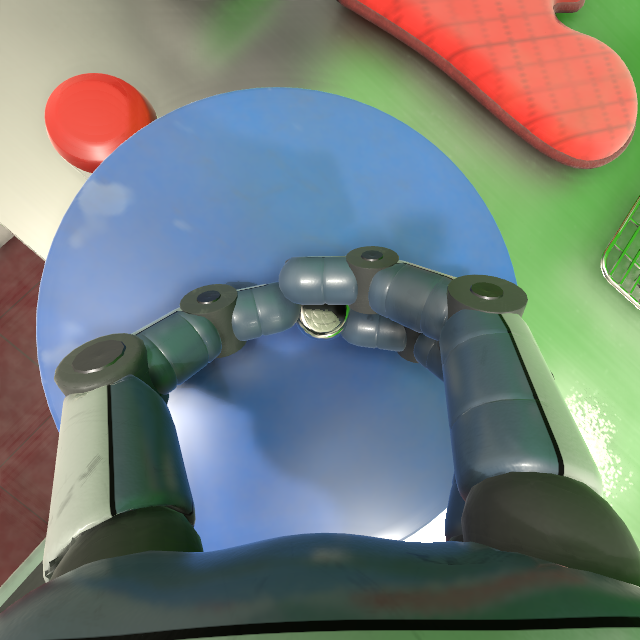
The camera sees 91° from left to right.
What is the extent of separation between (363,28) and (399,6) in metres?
0.035

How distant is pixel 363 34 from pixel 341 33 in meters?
0.020

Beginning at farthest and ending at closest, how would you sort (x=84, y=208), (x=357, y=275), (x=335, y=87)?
(x=335, y=87), (x=84, y=208), (x=357, y=275)

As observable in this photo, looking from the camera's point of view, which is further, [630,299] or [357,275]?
[630,299]

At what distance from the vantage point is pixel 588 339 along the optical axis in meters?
0.289

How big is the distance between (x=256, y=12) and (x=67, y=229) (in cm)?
28.1

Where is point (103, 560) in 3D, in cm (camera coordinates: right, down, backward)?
(-2.8, 3.1, -4.0)

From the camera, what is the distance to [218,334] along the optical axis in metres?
0.098

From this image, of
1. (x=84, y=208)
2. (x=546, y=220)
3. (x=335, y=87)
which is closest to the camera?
(x=84, y=208)

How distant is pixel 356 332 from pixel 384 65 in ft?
0.963

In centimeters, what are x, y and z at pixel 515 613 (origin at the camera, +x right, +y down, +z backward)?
(1.7, 2.6, -2.7)

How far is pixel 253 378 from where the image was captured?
0.120 metres

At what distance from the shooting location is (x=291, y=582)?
30mm

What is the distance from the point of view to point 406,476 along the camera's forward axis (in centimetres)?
13.0

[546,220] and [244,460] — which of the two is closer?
[244,460]

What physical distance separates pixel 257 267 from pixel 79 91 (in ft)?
0.552

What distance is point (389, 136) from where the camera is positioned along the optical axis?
5.57 inches

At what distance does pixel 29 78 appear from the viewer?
23.6cm

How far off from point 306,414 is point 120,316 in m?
0.078

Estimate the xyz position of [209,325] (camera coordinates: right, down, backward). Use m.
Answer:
(-0.033, 0.002, -0.095)

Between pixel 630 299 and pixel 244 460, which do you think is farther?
pixel 630 299

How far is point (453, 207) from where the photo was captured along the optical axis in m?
0.145

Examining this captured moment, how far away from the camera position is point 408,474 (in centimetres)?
13.0
